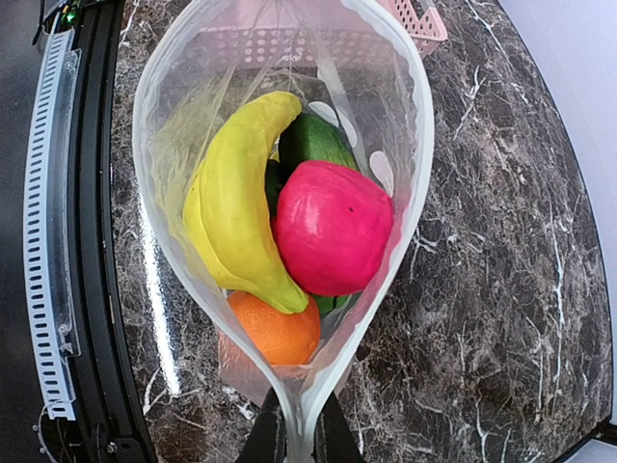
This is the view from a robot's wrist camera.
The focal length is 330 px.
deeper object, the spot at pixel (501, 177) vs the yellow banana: the spot at pixel (501, 177)
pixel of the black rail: (92, 241)
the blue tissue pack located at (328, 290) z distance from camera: no blue tissue pack visible
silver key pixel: not in view
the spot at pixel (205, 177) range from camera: 15 centimeters
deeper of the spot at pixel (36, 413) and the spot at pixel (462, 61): the spot at pixel (462, 61)
